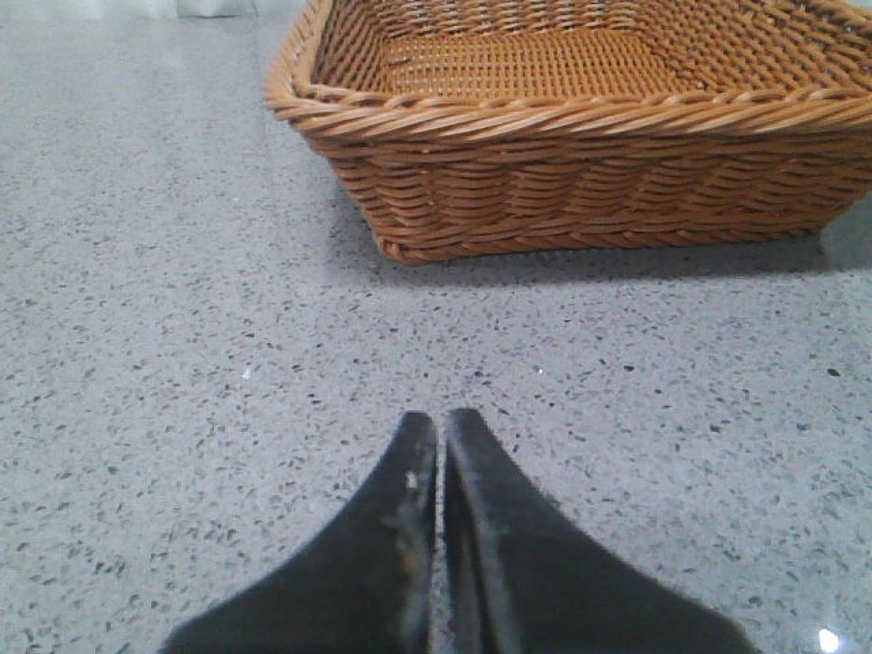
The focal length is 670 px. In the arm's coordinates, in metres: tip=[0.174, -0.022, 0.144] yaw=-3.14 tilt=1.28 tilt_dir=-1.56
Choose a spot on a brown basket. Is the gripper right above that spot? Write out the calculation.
Brown basket: at (497, 126)
Where the gripper would land: (428, 611)
Error right in the picture ≈ 0.016 m
Error up in the picture ≈ 0.104 m
Picture right, in the arm's axes = (cos(yaw), sin(yaw)) = (cos(-3.14), sin(-3.14)) = (-1.000, -0.002)
Picture up, in the arm's axes = (-sin(yaw), cos(yaw)) = (0.002, -1.000)
Move = error right × picture right + error up × picture up = 0.016 × (-1.000, -0.002) + 0.104 × (0.002, -1.000) = (-0.016, -0.104) m
Goal = tip + move = (0.174, -0.022) + (-0.016, -0.104) = (0.158, -0.126) m
Length of the move = √((-0.016)² + (-0.104)²) = 0.105 m
Lined up (within 0.02 m)? 0.105 ≥ 0.02, so no
